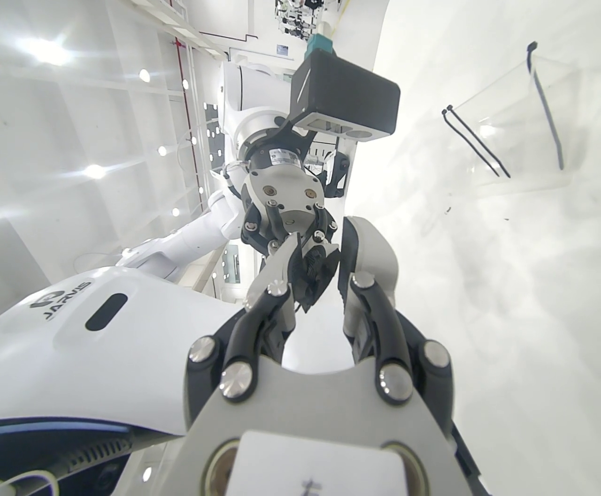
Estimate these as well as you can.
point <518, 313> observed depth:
18.4 cm
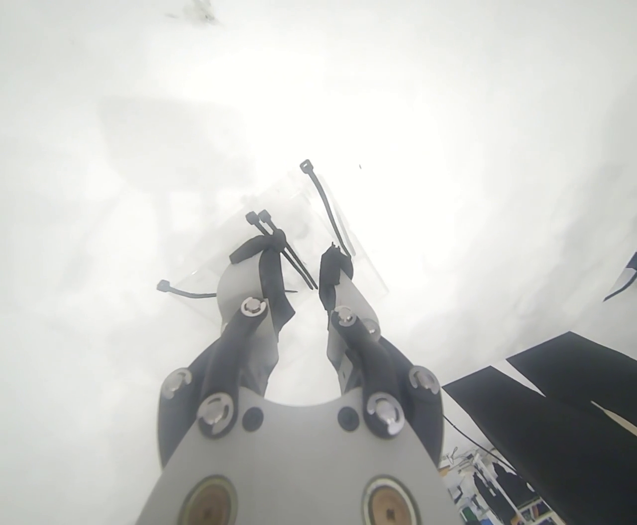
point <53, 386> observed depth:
16.2 cm
